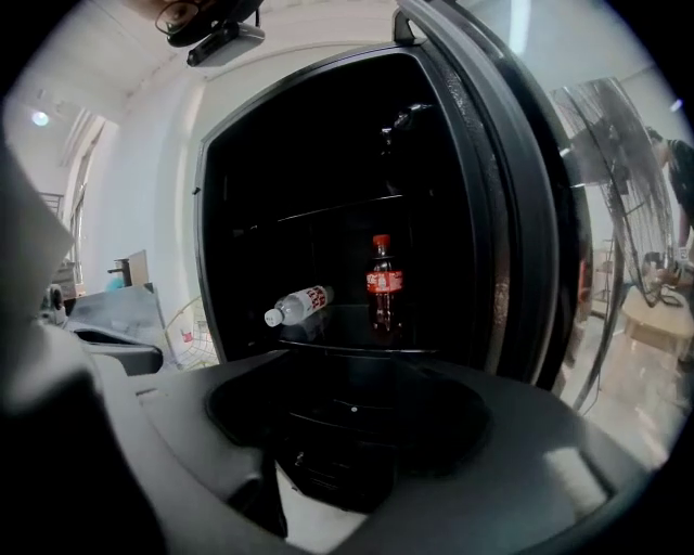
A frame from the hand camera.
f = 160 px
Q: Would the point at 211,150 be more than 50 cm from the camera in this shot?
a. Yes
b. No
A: b
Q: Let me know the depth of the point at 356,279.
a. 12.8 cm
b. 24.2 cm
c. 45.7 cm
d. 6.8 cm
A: c
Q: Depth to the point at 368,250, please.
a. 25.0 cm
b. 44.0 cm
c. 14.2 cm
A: b
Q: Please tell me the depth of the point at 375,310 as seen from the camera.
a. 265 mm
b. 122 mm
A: a
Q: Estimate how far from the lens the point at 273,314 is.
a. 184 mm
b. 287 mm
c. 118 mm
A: b
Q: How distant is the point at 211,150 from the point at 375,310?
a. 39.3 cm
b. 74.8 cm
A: a
